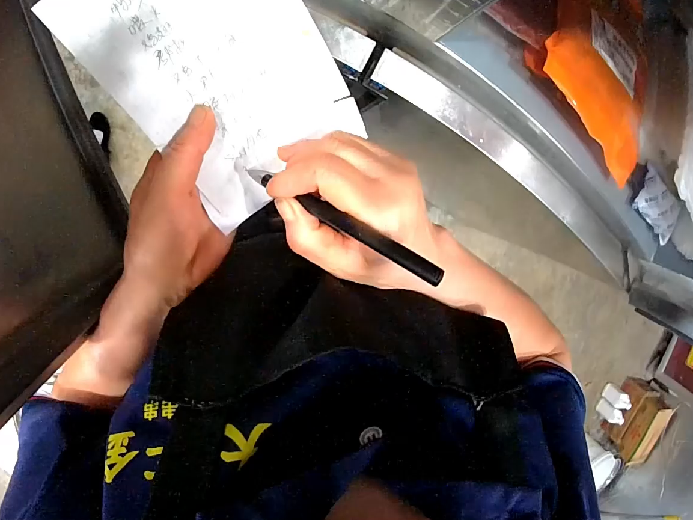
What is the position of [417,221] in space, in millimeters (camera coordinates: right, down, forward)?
(40, -21, 204)

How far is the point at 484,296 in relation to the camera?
270mm

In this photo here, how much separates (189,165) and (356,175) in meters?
0.090

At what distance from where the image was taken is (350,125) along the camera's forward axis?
0.226 meters

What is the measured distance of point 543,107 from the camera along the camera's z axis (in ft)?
1.220

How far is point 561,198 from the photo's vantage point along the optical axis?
0.456 metres

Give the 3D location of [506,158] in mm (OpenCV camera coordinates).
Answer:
(208, -122, 424)

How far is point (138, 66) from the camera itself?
0.154 m

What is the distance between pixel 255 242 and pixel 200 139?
0.254ft

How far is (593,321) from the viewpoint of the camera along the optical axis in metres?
1.898

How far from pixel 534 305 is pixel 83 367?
383 mm

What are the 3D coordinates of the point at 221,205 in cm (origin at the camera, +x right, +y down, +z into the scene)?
(-7.6, -3.4, 21.8)

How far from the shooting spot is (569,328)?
66.58 inches

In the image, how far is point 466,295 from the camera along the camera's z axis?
0.259 m

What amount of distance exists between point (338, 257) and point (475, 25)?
33.4cm

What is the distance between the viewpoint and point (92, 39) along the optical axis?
128 mm

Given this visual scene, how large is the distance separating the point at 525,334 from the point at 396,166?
0.627 ft
